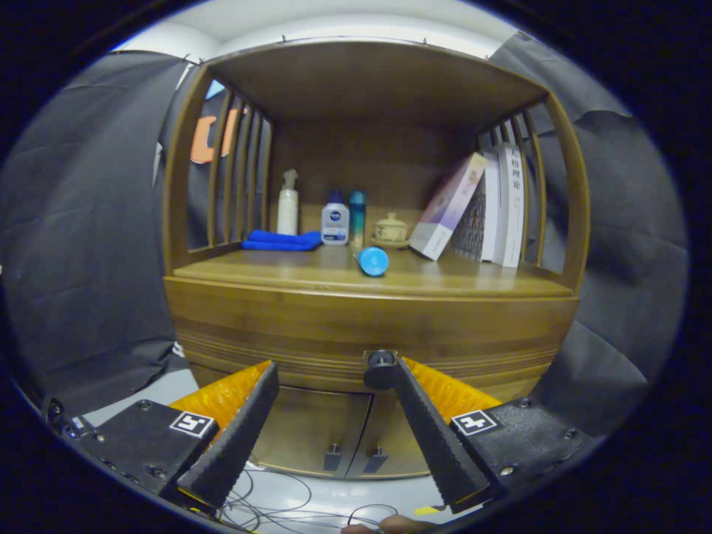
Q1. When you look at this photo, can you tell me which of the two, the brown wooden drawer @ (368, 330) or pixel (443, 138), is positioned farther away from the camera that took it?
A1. pixel (443, 138)

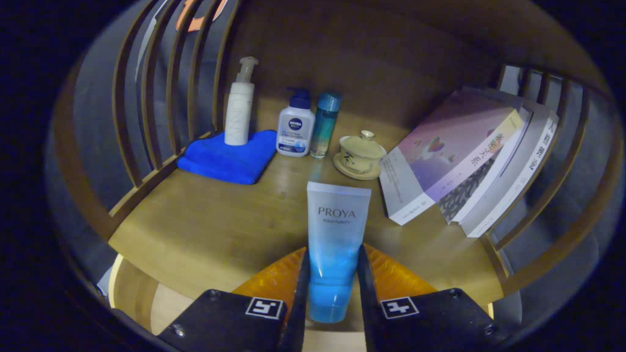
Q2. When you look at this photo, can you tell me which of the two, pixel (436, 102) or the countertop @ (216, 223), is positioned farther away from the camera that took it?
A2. pixel (436, 102)

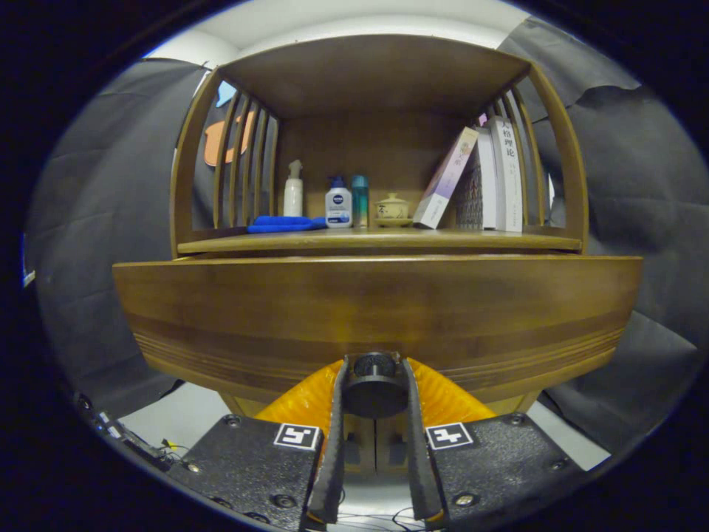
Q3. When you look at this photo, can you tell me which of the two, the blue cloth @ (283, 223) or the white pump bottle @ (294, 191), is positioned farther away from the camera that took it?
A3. white pump bottle

